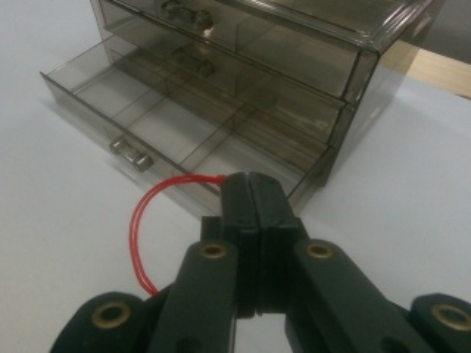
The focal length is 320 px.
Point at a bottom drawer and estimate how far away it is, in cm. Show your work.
Position in the image: (180, 128)
Edge pixels: (161, 175), (204, 82)
Span in the image = √((204 - 161)² + (175 - 82)²) = 102 px
Real span ≈ 7.7 cm
Distance from the camera = focal length · real span / span in the image = 320 · 7.7 / 102 = 24.2 cm
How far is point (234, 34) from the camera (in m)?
0.192
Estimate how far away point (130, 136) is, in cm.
21.7
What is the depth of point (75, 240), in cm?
20.4
